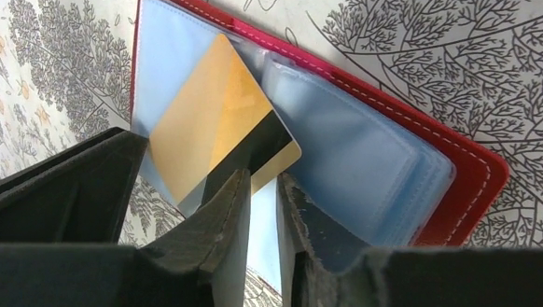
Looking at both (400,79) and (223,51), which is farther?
(223,51)

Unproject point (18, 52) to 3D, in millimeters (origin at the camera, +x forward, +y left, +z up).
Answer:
(287, 186, 74)

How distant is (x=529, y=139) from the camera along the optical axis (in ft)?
0.338

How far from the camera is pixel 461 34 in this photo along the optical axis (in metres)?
0.104

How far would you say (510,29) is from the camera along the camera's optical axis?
0.097m

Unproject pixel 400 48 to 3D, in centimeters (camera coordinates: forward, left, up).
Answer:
(11.5, -3.7, 3.0)

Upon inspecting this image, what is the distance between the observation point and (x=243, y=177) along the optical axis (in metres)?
0.135

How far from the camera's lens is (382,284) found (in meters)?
0.032

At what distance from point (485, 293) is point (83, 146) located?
21.0cm

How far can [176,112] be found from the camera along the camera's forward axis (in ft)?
0.574

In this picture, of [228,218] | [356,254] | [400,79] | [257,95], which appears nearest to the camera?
[356,254]

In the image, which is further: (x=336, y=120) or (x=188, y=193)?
(x=188, y=193)

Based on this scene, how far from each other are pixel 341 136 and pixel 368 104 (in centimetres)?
1.3

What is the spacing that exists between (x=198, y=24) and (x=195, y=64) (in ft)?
0.052

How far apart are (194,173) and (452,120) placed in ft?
0.351

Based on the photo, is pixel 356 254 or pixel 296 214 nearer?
pixel 356 254

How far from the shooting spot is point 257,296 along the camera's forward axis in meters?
0.197

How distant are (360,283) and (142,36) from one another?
160mm

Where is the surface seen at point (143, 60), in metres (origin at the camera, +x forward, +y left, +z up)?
(0.177, 0.057, 0.042)

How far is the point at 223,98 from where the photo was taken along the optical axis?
153 millimetres

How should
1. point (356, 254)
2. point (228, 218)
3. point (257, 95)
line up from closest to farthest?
point (356, 254) < point (228, 218) < point (257, 95)

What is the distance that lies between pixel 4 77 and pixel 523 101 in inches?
14.24

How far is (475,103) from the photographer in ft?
0.354
